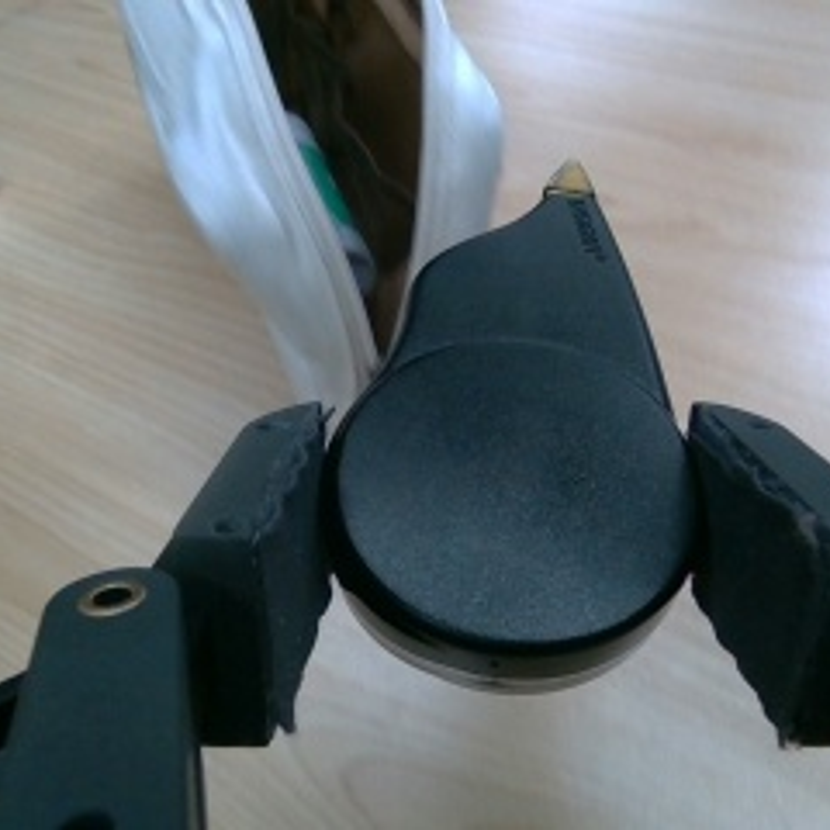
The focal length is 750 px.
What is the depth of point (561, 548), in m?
0.08
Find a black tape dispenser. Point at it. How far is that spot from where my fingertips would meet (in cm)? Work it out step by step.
Where the fingertips would meet: at (503, 458), depth ≈ 11.2 cm
Black tape dispenser: at (510, 503), depth ≈ 8.7 cm
Ahead = object depth - fingertip depth = 8.7 - 11.2 = -2.5 cm
Right of the fingertips ≈ -0.1 cm
Down from the fingertips ≈ 0.4 cm
Total distance = √(ahead² + right² + down²) = √((-2.5)² + (-0.1)² + 0.4²) = 2.5 cm
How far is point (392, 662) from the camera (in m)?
0.18
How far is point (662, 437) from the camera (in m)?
0.09
